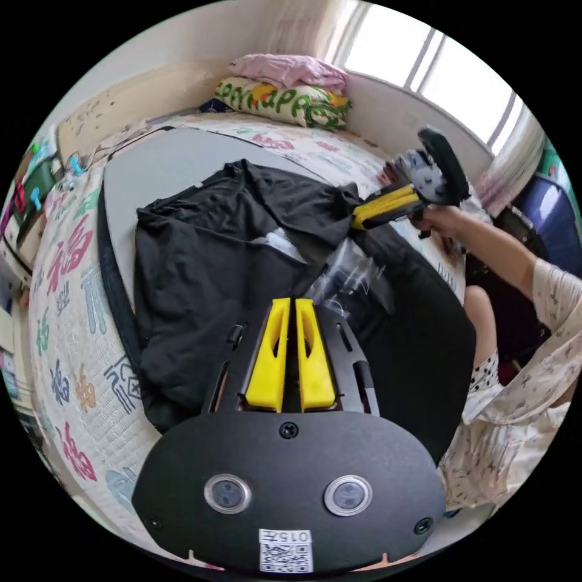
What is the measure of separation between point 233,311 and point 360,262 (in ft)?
0.87

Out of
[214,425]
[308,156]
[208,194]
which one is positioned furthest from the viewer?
[308,156]

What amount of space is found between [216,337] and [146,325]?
4.94 inches

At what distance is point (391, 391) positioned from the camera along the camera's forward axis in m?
0.24

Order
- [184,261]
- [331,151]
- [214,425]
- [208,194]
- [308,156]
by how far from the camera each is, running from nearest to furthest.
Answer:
[214,425], [184,261], [208,194], [308,156], [331,151]

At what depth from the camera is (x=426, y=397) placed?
24.6cm

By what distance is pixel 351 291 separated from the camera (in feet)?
0.99

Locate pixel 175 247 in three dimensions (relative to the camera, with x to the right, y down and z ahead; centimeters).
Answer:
(-22.0, -9.3, 26.8)

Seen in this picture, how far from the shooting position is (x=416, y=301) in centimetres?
33.3

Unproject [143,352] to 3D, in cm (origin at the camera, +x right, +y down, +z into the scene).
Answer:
(-22.7, 8.4, 19.2)

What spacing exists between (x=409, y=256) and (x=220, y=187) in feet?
1.75

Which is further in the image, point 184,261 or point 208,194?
point 208,194

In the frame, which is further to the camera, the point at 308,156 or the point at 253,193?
the point at 308,156

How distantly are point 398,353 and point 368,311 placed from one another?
0.10m

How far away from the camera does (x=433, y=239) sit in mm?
547

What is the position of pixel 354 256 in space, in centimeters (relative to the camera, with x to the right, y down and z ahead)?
(13.0, -8.7, 34.2)

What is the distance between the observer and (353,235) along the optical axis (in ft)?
1.21

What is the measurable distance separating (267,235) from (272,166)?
1.098ft

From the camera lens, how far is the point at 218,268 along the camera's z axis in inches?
10.89

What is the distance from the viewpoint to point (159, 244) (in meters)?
0.26

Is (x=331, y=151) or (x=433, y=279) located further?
(x=331, y=151)

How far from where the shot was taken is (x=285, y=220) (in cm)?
35.1

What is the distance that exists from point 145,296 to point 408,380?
49.4 centimetres
